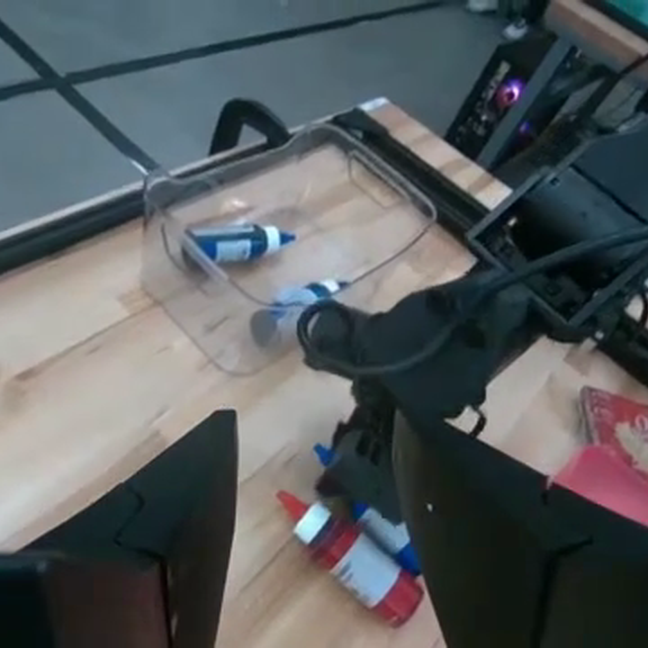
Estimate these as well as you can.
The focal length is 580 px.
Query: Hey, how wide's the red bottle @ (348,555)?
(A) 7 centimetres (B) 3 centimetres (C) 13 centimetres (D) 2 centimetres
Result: (B)
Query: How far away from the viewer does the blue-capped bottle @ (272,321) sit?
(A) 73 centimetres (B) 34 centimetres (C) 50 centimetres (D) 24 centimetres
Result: (C)
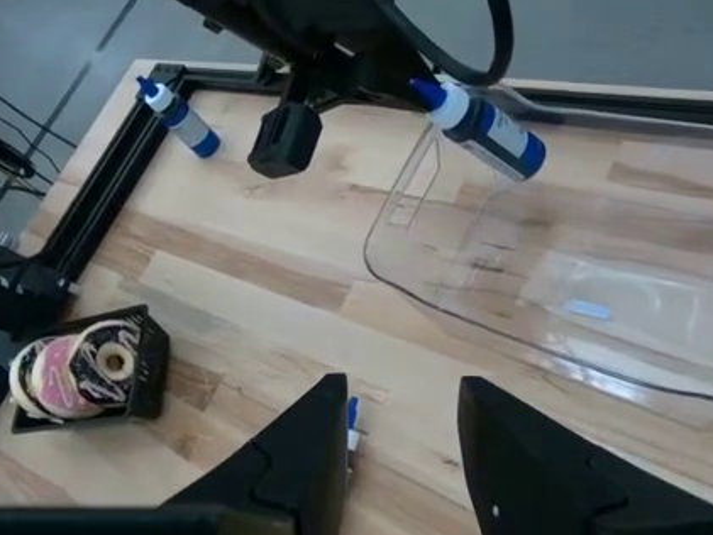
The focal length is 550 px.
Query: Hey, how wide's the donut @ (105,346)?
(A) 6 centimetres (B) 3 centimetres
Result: (A)
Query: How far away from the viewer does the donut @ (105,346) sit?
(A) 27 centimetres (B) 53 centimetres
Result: (B)
